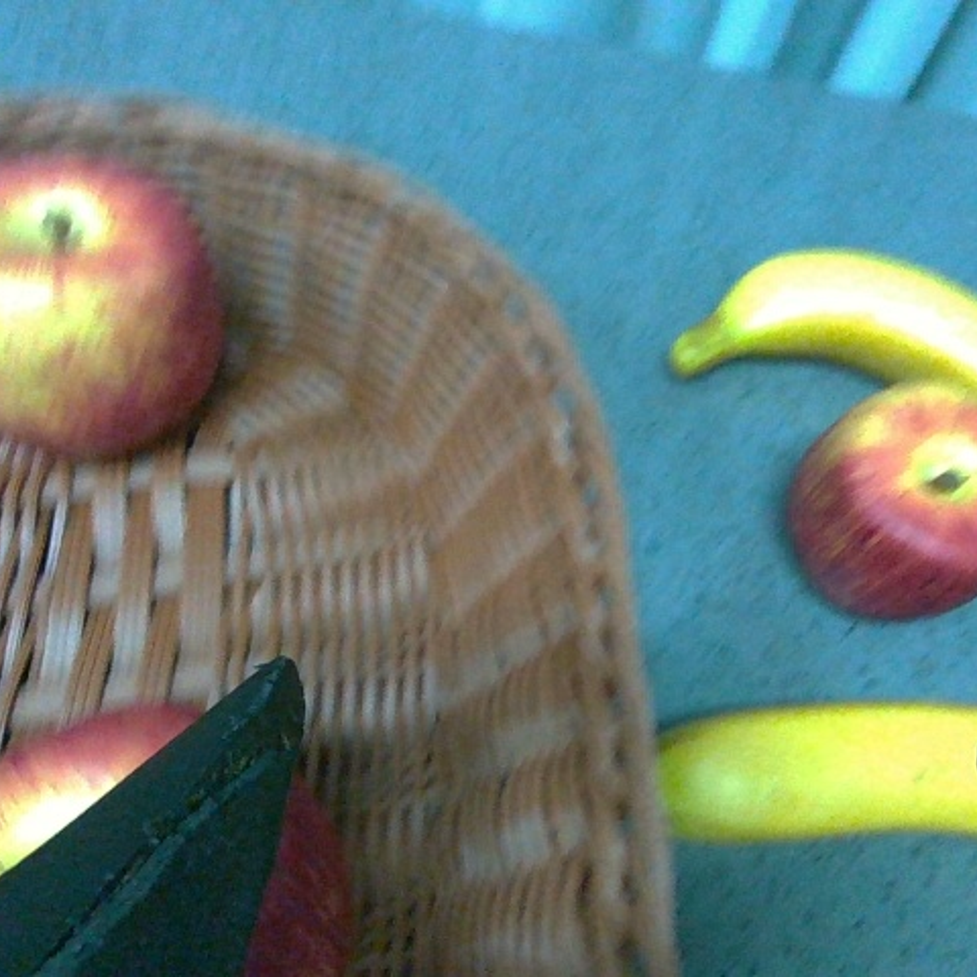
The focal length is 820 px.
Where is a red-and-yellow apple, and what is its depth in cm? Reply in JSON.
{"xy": [66, 310], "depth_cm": 18.3}
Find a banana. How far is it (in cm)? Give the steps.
Position in the image: (845, 768)
Edges: (830, 835), (832, 704)
Apparent span = √((832 - 830)² + (835 - 704)²) = 131 px
Real span ≈ 3.3 cm
Distance = focal length × real span / apparent span = 820 × 3.3 / 131 = 20.7 cm
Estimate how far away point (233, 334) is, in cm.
26.0
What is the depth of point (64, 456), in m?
0.225
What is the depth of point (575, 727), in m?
0.168
